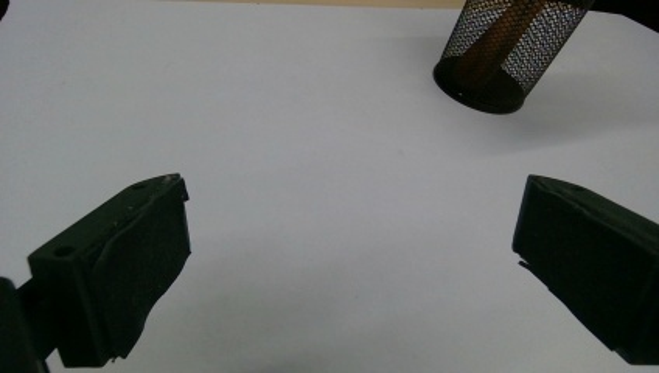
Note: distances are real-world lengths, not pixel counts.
Between point (328, 320) and point (179, 338), the distance is 59 mm.
Along the camera's viewing axis, point (179, 338) is 129 mm out.
distance from point (289, 209) to point (120, 157) is roughly 95 mm
